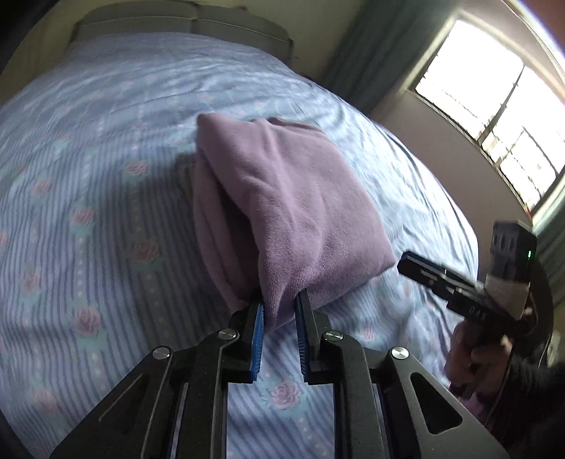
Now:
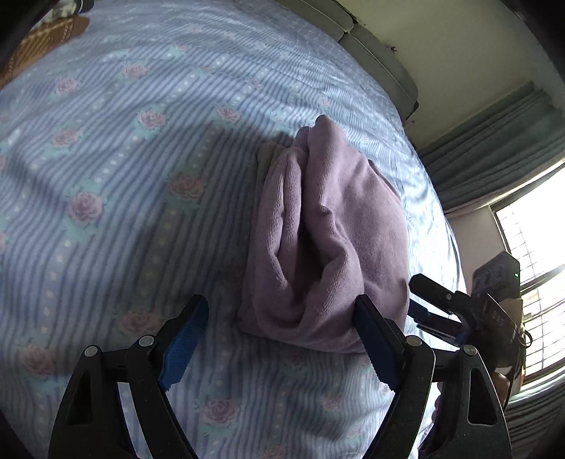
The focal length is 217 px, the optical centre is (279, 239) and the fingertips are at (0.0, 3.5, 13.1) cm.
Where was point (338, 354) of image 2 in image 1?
[347, 293]
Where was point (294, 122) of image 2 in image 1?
[191, 134]
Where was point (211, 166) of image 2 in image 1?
[150, 219]
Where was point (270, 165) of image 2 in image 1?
[192, 186]
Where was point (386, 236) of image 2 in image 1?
[319, 178]
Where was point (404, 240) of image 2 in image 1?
[341, 168]
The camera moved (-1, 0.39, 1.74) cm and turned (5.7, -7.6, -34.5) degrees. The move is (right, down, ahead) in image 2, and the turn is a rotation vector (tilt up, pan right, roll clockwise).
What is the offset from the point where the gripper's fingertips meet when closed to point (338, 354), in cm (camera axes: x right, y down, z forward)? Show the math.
In image 1: (347, 293)
Lens distortion: too large to triangulate
Depth by eye ≈ 15.9 cm
Right of the camera ≈ 5.0 cm
Down from the camera ≈ 9.6 cm
From the fingertips = (right, down, depth) - fingertips = (5.0, 9.6, 15.9) - (0.0, 3.5, 13.1) = (5.0, 6.1, 2.8) cm
Between the fingers? no
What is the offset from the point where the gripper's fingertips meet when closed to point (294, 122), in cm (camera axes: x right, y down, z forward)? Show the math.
In image 1: (191, 134)
Lens distortion: too large to triangulate
Depth by eye ≈ 21.8 cm
Right of the camera ≈ 1.7 cm
Down from the camera ≈ -13.2 cm
From the fingertips = (right, down, depth) - fingertips = (1.7, -13.2, 21.8) - (0.0, 3.5, 13.1) = (1.7, -16.7, 8.7) cm
Between the fingers? no
